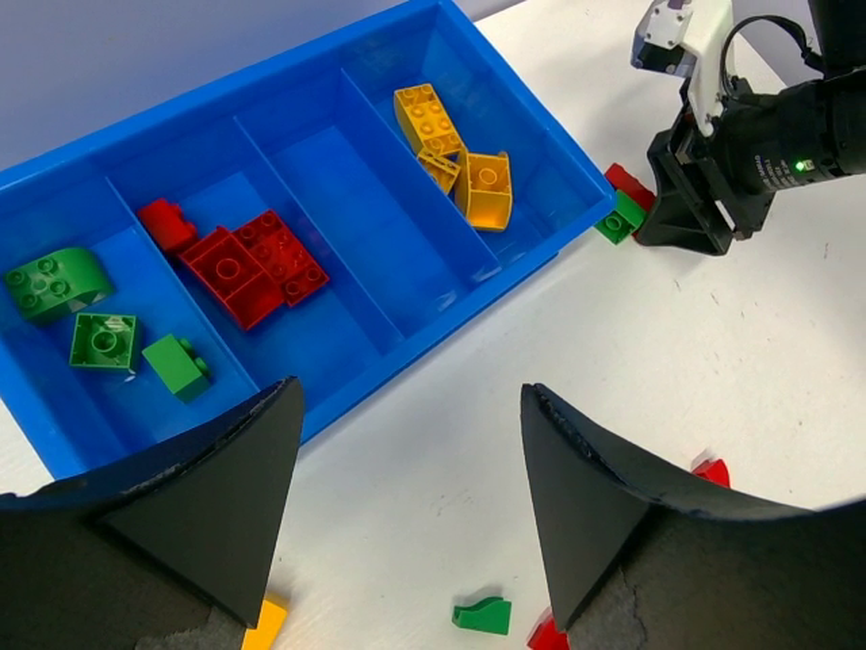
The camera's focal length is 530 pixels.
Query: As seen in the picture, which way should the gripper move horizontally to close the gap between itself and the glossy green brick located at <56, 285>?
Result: Left.
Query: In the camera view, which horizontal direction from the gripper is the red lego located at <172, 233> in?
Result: Left.
